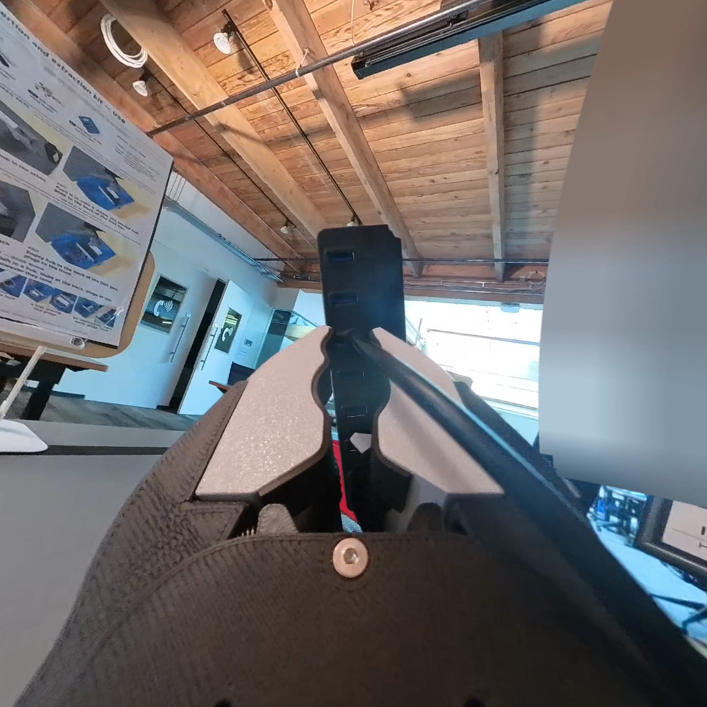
**Question:** What is the distance between the camera and the spot at (350,8)? (Unit: centimetres) Digits only.
**Answer:** 201.7

**Question:** From where the camera sits, does the spot at (350,485) lie nearer than the spot at (161,585)?
**Answer:** no

**Question:** how far between the spot at (161,42) and the spot at (412,211)
(Unit: centimetres) Digits only.
**Answer:** 278.5

